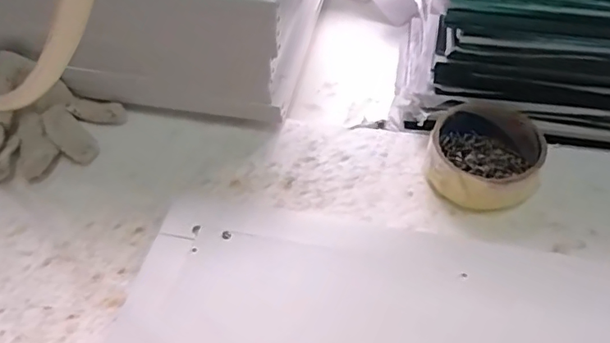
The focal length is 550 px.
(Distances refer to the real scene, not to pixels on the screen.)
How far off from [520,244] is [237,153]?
23.3 cm

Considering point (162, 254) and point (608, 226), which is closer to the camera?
point (162, 254)

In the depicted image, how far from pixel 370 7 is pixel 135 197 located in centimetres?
37.7

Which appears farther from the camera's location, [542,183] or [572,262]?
[542,183]

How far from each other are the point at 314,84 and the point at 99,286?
0.279 m

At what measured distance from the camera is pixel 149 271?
0.369 meters

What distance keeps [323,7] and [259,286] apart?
1.277 ft

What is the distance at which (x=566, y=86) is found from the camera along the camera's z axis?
1.475ft

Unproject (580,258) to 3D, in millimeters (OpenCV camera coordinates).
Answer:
(196, 62, 394)

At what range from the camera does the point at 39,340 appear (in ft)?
1.156

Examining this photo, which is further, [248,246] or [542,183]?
[542,183]

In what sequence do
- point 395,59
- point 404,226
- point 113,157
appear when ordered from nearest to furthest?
point 404,226 → point 113,157 → point 395,59

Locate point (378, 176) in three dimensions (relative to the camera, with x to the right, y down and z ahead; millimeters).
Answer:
(59, 4, 450)

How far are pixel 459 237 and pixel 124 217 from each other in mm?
250

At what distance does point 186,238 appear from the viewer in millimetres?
387

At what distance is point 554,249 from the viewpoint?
0.400 m

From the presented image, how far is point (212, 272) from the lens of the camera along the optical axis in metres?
0.371

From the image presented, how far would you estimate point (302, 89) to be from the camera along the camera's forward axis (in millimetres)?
541

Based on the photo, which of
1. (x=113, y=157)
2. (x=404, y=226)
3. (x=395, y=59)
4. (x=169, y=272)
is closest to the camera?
(x=169, y=272)

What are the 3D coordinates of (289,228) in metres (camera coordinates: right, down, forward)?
(-0.011, 0.042, 0.408)

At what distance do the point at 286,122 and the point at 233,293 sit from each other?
0.181 metres

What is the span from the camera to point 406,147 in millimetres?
474

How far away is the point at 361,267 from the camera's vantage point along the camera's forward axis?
0.385 metres
